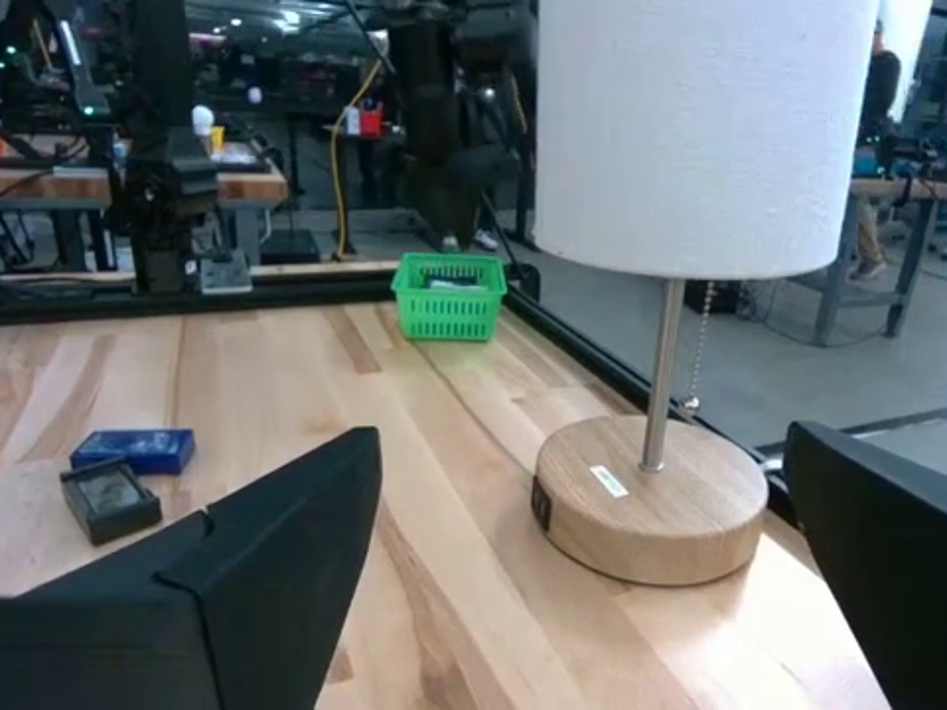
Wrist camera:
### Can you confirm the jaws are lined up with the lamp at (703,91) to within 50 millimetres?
No

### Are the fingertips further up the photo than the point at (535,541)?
Yes

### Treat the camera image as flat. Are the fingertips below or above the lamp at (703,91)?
Below

